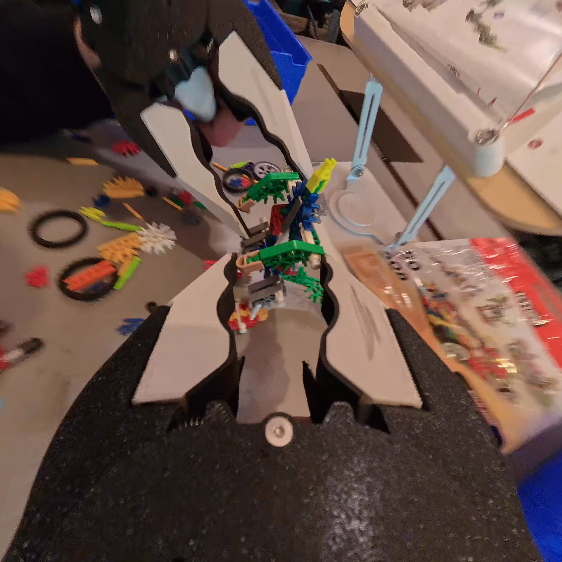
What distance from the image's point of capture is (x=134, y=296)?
0.22 m

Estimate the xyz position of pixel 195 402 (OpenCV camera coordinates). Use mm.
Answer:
(-23, 32, 63)

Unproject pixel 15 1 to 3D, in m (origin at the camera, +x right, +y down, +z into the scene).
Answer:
(-0.221, -0.232, 0.196)

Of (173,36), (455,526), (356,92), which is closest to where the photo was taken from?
(455,526)

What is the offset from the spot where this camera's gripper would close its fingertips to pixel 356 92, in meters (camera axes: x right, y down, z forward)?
(0.184, -0.443, 0.420)

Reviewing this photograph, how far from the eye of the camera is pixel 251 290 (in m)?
0.18

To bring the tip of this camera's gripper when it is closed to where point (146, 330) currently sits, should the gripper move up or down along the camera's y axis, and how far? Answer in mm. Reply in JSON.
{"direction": "down", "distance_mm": 32}

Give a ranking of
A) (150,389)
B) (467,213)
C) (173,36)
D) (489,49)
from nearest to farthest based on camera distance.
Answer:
(150,389)
(173,36)
(489,49)
(467,213)

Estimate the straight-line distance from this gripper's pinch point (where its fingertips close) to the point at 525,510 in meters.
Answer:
0.28

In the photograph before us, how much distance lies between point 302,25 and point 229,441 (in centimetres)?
106.2

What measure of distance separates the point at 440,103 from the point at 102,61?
0.720 feet

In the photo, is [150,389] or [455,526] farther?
[150,389]

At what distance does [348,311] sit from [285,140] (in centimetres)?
12.8

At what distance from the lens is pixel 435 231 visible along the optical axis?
0.38 meters

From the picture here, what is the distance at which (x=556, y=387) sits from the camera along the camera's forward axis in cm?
27.9

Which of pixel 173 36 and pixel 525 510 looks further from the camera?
pixel 525 510

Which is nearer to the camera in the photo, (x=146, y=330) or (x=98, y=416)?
(x=98, y=416)

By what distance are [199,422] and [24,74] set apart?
343 mm

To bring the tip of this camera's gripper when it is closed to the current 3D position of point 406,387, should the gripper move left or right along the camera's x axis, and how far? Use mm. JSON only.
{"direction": "right", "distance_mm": 34}

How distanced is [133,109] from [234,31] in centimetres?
7.8

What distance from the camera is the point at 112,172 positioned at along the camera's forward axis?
0.28 meters

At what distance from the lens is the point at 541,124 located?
15.0 cm

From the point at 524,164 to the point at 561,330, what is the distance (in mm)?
332

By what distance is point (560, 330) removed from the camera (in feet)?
1.09

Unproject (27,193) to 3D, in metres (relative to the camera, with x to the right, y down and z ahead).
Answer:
(-0.263, -0.091, 0.245)

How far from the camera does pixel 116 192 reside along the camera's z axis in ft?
0.88

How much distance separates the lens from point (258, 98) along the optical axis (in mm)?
151
